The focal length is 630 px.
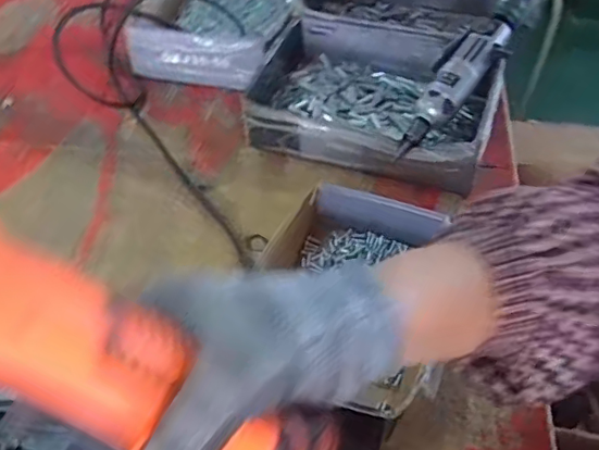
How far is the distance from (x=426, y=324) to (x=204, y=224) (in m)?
0.356

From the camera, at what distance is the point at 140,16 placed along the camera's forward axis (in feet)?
2.495

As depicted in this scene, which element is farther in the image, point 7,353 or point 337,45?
point 337,45

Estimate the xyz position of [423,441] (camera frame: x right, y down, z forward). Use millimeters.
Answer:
(90, 157, 460)

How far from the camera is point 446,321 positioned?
277 millimetres

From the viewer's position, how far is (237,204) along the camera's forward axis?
2.054ft

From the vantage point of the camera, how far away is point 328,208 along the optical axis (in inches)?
22.30

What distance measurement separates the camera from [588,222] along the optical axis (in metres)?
0.296

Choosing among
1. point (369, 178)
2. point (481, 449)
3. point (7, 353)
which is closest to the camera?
point (7, 353)

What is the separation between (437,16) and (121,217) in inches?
20.24

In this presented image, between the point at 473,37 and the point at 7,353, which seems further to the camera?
the point at 473,37

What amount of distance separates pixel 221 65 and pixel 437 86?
263 mm

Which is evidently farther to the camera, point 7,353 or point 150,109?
point 150,109

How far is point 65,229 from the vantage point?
0.597 m

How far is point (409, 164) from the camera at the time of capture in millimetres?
607

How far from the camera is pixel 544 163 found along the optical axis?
74.6cm

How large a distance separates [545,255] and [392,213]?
0.255 m

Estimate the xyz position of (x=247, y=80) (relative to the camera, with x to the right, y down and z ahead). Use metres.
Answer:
(-0.061, -0.170, 0.738)

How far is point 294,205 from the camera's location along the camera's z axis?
62.3 cm

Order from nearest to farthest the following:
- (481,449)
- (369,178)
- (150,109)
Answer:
(481,449) < (369,178) < (150,109)

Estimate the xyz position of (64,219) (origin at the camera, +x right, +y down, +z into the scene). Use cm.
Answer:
(-22.3, -0.6, 60.3)

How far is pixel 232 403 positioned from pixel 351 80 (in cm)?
57.3

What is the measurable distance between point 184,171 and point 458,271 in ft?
1.407
